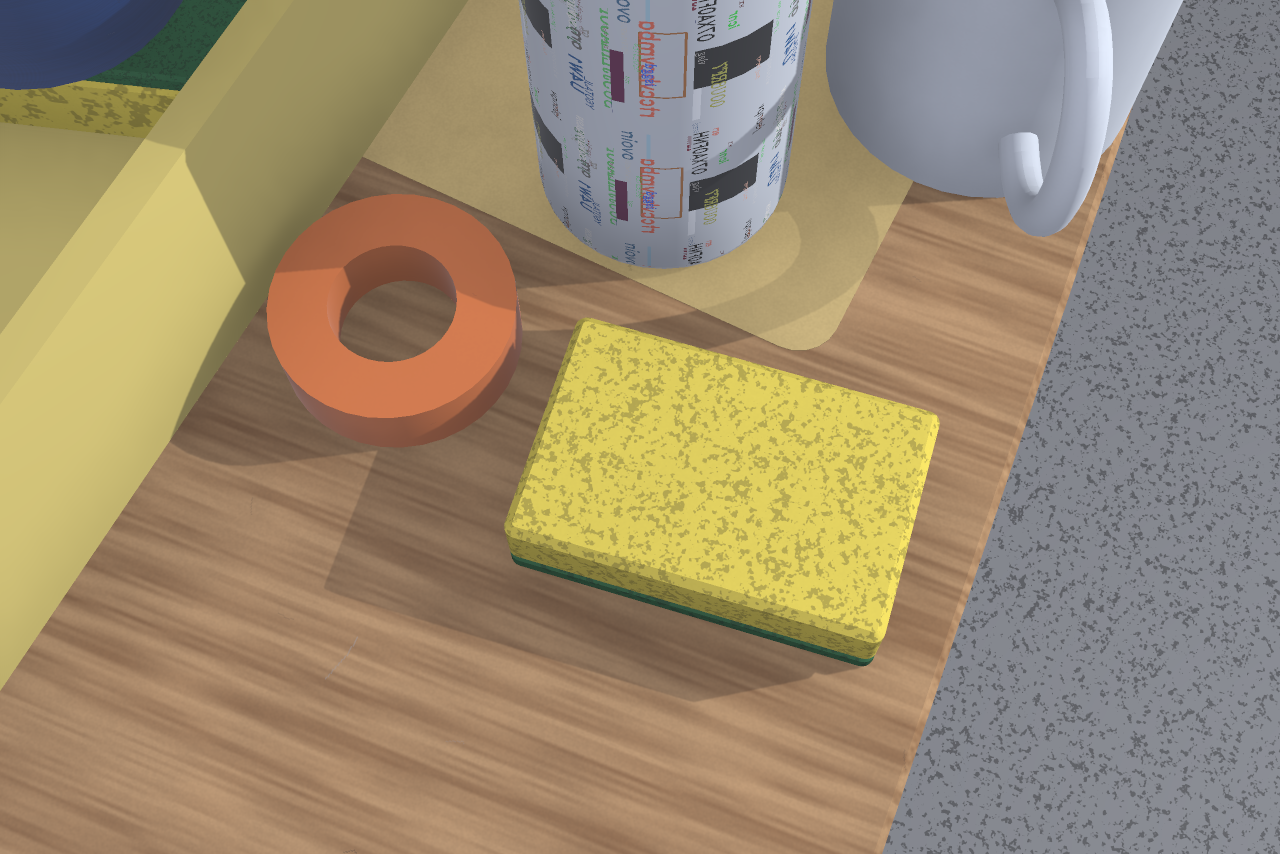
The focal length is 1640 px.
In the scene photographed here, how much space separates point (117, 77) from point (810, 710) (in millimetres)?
232

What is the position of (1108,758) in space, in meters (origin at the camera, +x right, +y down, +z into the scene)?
(0.342, 0.242, 1.199)

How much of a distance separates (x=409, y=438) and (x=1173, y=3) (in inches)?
8.19

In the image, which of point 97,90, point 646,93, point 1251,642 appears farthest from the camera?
point 1251,642

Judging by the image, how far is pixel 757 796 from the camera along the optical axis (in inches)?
14.82

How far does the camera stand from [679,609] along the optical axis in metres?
0.389

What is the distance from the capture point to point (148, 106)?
0.423 metres

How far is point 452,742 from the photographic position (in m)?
0.382

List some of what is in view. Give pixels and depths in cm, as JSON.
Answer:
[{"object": "mug", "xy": [994, 92], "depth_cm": 39.2}]

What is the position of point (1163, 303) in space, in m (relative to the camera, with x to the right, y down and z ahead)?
(0.426, -0.101, 1.339)

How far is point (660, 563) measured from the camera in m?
0.372

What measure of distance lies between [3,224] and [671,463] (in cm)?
19.1

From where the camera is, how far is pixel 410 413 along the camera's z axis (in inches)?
15.46

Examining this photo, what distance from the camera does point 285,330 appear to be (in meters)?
0.401

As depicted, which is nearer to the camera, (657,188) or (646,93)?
(646,93)

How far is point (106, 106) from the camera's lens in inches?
16.78

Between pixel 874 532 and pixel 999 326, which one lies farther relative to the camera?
pixel 999 326

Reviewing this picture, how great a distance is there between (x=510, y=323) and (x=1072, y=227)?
0.495 feet
